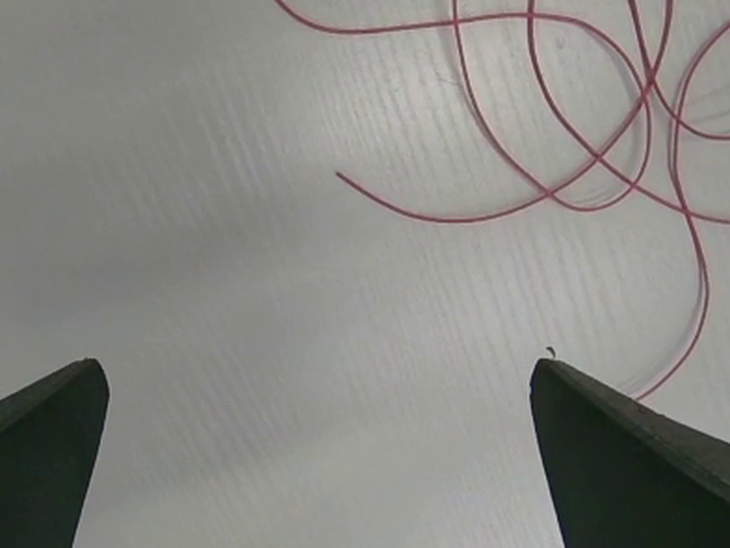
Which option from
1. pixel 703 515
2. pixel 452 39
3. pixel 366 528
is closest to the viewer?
pixel 703 515

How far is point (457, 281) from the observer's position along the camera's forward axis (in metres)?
0.256

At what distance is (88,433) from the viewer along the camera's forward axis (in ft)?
0.443

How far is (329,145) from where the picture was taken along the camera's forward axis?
0.240m

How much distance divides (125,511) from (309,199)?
0.430ft

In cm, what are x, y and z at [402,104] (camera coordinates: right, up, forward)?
(1.2, 5.5, 24.0)

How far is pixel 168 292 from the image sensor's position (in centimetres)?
24.2

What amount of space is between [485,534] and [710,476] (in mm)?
207

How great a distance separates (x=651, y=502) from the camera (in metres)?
0.098

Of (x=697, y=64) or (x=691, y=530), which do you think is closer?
(x=691, y=530)

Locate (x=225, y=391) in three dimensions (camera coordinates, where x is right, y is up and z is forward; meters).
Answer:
(-0.049, -0.041, 0.253)

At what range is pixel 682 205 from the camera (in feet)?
0.859

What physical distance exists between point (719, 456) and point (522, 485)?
19.2 centimetres

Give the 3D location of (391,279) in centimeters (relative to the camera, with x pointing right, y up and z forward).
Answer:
(0.9, -0.2, 25.3)

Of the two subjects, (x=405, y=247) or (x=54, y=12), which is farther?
(x=405, y=247)

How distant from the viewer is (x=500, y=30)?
0.240 metres

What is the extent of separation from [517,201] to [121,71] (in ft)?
0.448

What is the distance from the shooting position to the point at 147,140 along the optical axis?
0.756 feet

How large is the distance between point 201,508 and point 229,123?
13.8 cm

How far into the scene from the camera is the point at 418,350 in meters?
0.260

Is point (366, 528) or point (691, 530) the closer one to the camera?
point (691, 530)

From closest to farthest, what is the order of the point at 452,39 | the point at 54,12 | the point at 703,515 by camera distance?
1. the point at 703,515
2. the point at 54,12
3. the point at 452,39

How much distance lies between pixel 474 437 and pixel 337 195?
10.3 centimetres
